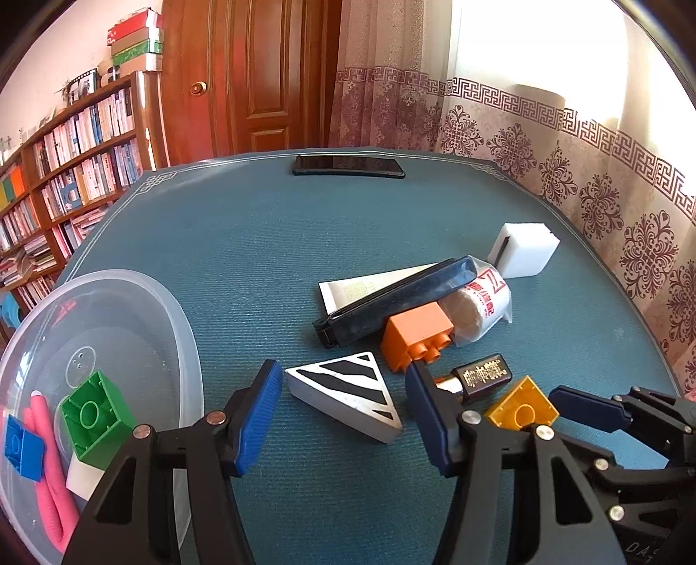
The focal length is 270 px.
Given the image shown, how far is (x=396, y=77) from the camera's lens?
53.1 centimetres

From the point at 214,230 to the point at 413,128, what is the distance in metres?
0.655

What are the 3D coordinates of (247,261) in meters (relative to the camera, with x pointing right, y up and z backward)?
(-0.079, 0.029, -0.210)

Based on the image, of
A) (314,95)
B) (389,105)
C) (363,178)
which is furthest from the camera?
(314,95)

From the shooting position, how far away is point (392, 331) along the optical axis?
135 mm

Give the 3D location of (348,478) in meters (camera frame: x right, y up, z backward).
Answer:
(0.002, -0.085, -0.105)

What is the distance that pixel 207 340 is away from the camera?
154 mm

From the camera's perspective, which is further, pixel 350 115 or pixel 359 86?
pixel 350 115

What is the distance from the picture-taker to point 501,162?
1.626 ft

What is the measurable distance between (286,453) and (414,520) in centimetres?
7.1

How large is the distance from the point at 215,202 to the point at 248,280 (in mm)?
165

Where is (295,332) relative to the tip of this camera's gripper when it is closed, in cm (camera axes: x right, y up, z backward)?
(-2.9, 1.3, -3.3)

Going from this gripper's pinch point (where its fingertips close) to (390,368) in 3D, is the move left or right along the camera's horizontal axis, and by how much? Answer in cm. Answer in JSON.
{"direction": "right", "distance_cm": 2.7}

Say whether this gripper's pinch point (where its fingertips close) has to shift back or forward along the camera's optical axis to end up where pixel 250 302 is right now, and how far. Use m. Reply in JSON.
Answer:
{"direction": "forward", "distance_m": 0.048}

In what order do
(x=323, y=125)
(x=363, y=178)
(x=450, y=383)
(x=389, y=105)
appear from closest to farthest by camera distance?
(x=450, y=383) → (x=363, y=178) → (x=389, y=105) → (x=323, y=125)

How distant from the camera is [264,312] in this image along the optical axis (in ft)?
0.569

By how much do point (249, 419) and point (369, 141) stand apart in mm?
801

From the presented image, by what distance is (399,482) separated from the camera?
0.339 ft

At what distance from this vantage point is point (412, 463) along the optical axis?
0.360 ft

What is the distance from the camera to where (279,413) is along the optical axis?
0.126 meters

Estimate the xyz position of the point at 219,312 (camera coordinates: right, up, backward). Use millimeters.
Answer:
(-85, -11, -171)

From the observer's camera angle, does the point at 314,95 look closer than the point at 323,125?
Yes

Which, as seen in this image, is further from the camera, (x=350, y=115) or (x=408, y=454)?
(x=350, y=115)

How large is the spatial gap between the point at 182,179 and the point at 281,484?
44.9 cm

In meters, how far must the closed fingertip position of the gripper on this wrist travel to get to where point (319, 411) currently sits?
0.027

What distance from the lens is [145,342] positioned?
0.142 metres

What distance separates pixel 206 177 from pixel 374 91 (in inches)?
21.60
